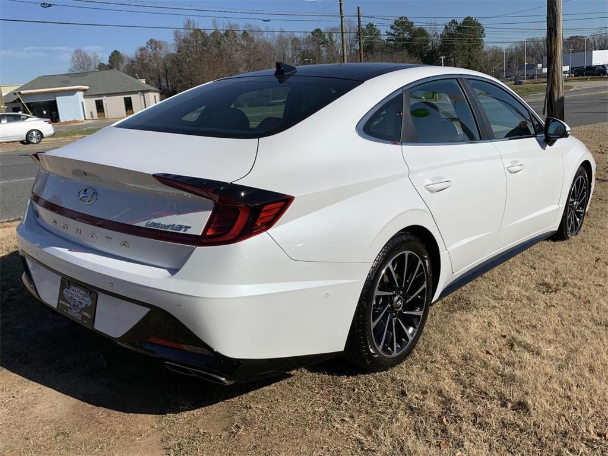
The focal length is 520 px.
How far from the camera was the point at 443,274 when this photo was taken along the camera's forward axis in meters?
3.23

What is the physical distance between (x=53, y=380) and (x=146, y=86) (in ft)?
201

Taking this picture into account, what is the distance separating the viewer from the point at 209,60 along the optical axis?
5309 cm

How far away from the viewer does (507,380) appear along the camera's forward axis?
2809 mm

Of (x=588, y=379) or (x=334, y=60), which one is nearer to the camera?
(x=588, y=379)

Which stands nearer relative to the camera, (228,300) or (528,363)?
(228,300)

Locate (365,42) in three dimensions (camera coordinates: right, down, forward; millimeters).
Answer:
(9317, -28130, 79375)

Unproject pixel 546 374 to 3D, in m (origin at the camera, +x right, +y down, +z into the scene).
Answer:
(1.32, 0.79, 2.84)

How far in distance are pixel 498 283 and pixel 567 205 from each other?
51.1 inches

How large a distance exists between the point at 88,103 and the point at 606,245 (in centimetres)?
6111

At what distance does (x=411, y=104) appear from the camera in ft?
10.3

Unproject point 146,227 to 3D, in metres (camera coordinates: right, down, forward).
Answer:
(-0.69, 0.00, 2.29)

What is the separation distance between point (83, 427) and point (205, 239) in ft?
3.92

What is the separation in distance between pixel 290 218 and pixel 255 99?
1.18 meters

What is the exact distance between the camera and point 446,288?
3.36 metres

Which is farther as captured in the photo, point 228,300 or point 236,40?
point 236,40

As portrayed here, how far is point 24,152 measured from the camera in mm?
19062

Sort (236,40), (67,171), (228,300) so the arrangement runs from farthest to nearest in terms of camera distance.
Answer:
(236,40) > (67,171) > (228,300)

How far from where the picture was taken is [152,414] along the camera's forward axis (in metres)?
2.63

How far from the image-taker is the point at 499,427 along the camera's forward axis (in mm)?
2447

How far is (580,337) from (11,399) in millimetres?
3302

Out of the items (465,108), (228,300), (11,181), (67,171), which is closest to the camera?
(228,300)

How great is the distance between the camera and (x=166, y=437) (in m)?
2.46
